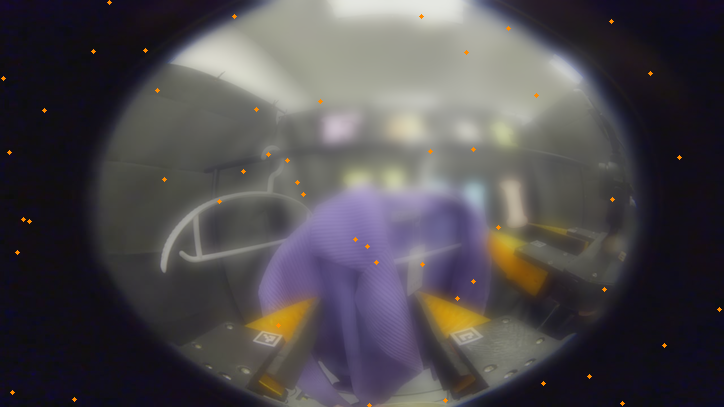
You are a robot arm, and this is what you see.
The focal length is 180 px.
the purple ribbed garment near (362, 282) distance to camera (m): 0.138
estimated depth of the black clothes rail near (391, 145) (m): 0.259
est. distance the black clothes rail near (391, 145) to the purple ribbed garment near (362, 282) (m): 0.220
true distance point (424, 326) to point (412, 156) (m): 0.954
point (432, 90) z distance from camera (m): 1.917
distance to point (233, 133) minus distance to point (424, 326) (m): 0.722
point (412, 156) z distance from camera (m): 0.928
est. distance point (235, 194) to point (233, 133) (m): 0.988
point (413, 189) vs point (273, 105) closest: point (413, 189)
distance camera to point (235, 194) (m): 0.210
